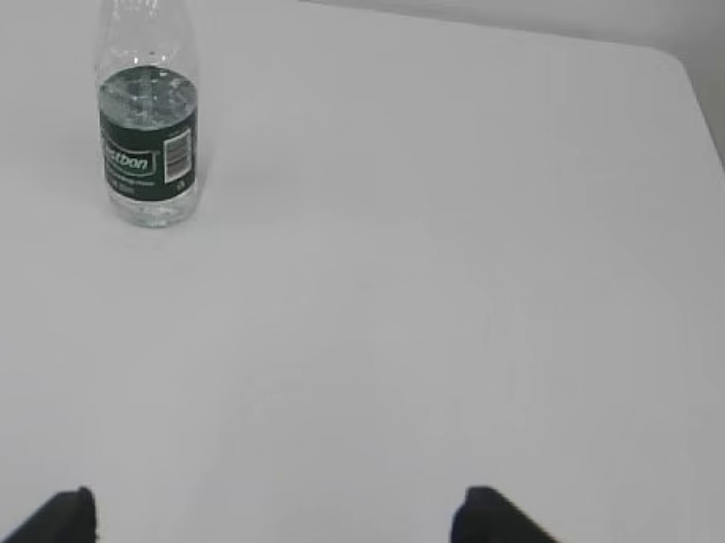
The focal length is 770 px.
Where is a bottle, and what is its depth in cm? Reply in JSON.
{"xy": [148, 59], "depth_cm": 42.1}
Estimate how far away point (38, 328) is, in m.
0.445
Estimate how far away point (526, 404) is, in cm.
43.8
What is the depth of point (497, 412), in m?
0.433
